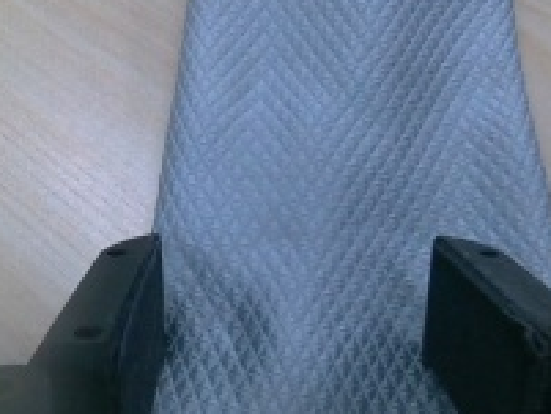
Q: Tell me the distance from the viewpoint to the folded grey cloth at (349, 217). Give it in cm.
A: 10.2
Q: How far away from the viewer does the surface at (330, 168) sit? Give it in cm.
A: 10.7
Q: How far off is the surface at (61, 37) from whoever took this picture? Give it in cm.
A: 14.7
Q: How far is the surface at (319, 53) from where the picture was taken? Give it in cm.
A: 12.2
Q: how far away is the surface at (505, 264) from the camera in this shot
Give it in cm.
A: 8.4
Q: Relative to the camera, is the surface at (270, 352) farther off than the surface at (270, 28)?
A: Nope
